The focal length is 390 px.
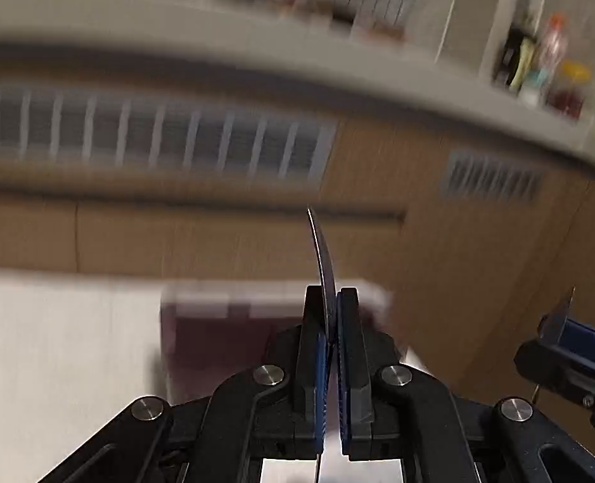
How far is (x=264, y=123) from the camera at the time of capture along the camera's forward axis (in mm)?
413

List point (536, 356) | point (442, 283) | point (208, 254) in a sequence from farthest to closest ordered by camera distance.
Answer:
point (442, 283) > point (208, 254) > point (536, 356)

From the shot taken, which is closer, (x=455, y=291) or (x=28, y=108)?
(x=28, y=108)

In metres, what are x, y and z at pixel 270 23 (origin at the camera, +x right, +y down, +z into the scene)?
(-0.029, -0.208, 0.334)

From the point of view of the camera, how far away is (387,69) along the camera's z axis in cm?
39.9

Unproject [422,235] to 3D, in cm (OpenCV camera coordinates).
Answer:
(19.6, -0.8, 59.2)

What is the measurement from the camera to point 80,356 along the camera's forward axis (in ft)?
1.089

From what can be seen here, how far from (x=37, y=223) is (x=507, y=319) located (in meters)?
0.928

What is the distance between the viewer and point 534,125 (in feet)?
1.727

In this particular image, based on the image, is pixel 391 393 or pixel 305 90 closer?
pixel 391 393

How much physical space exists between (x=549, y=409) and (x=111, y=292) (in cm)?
87.8

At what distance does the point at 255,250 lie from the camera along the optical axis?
0.498 m

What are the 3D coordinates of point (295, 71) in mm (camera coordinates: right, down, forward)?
(-4, -183, 393)

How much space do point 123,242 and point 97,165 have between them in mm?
99

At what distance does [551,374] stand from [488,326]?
2.677 feet

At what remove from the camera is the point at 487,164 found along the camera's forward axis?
567mm

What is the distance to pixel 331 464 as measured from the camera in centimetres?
30.4

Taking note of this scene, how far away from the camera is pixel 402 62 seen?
0.400 metres

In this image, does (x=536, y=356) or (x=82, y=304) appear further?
(x=82, y=304)

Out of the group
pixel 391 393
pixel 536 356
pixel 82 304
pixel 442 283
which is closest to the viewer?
pixel 391 393

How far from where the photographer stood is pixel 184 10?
301mm

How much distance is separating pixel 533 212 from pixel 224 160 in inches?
24.41

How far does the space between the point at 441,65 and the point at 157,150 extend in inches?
13.70
